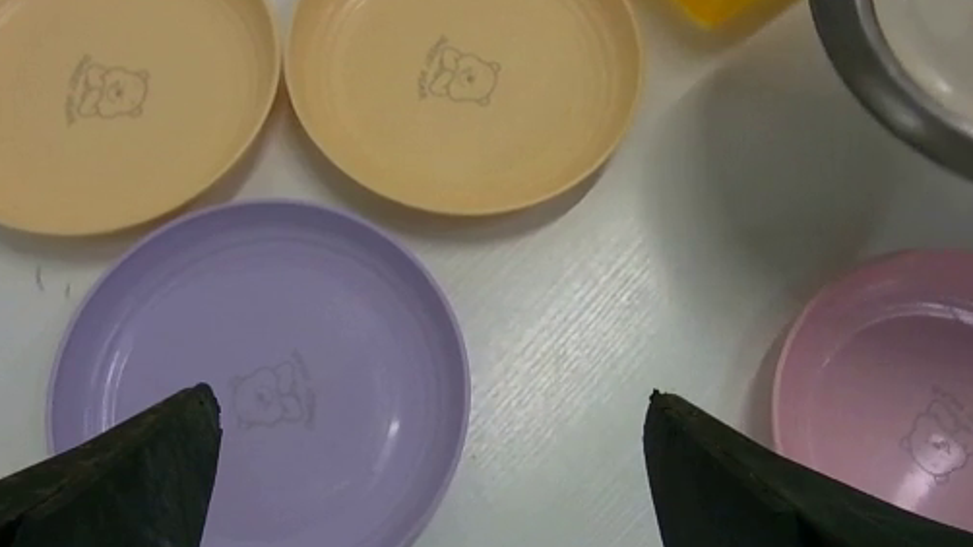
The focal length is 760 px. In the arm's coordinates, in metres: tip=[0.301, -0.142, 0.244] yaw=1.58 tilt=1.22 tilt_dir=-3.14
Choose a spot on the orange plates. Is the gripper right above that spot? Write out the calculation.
Orange plates: at (464, 63)
Spot straight below the gripper: (452, 520)
Error right in the image ≈ 0.006 m
Error up in the image ≈ 0.256 m
Image right, in the arm's axes = (cos(yaw), sin(yaw)) = (cos(1.58), sin(1.58)) = (-0.009, 1.000)
Image up, in the arm's axes = (-sin(yaw), cos(yaw)) = (-1.000, -0.009)
Move = error right * image right + error up * image up = 0.006 * (-0.009, 1.000) + 0.256 * (-1.000, -0.009) = (-0.256, 0.004) m
New position = tip + move = (0.301, -0.142) + (-0.256, 0.004) = (0.045, -0.138) m
Distance to move = sqrt((-0.256)^2 + 0.004^2) = 0.256 m
Lined up (within 0.02 m)? 0.256 >= 0.02, so no
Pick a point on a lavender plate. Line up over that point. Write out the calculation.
Lavender plate: at (260, 396)
Spot straight below the gripper: (452, 520)
Error right in the image ≈ -0.096 m
Error up in the image ≈ 0.060 m
Image right, in the arm's axes = (cos(yaw), sin(yaw)) = (cos(1.58), sin(1.58)) = (-0.009, 1.000)
Image up, in the arm's axes = (-sin(yaw), cos(yaw)) = (-1.000, -0.009)
Move = error right * image right + error up * image up = -0.096 * (-0.009, 1.000) + 0.060 * (-1.000, -0.009) = (-0.059, -0.097) m
New position = tip + move = (0.301, -0.142) + (-0.059, -0.097) = (0.242, -0.239) m
Distance to move = sqrt((-0.059)^2 + (-0.097)^2) = 0.114 m
Already lined up (within 0.02 m)? 0.114 >= 0.02, so no
